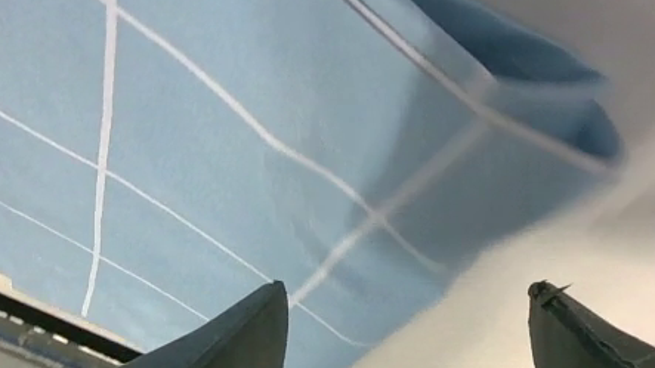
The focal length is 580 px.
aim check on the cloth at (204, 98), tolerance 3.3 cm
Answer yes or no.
No
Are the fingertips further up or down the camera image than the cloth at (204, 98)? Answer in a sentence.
The fingertips are further down in the camera image.
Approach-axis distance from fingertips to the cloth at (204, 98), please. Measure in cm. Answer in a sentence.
The approach-axis offset between the TCP and the cloth at (204, 98) is 4.6 cm.
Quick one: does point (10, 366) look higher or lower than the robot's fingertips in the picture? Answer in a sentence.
Point (10, 366) is lower in the picture.
